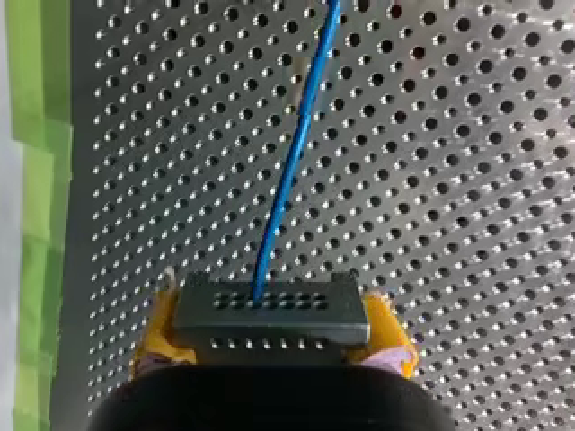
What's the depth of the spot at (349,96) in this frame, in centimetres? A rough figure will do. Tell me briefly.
The spot at (349,96) has a depth from the camera of 36 centimetres.
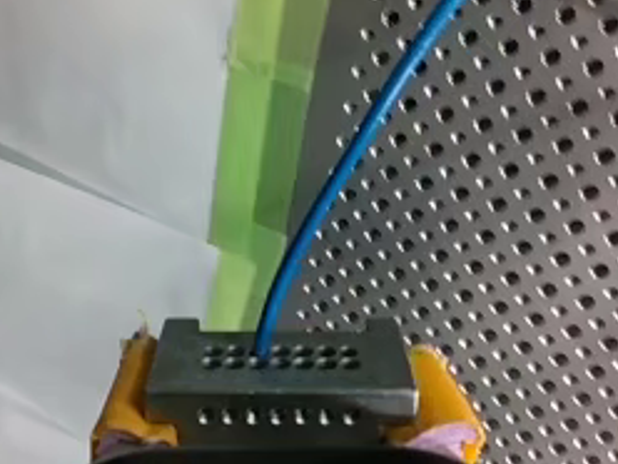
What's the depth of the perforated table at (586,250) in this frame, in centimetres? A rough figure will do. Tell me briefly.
The perforated table at (586,250) has a depth from the camera of 40 centimetres.
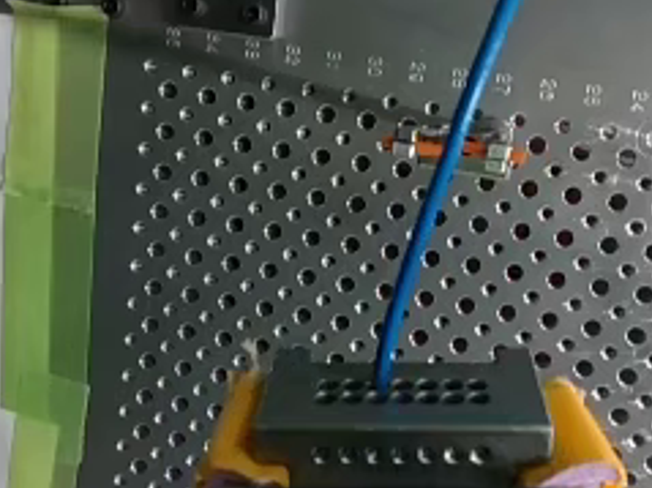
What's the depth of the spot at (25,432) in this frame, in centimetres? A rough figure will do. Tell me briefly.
The spot at (25,432) has a depth from the camera of 47 centimetres.
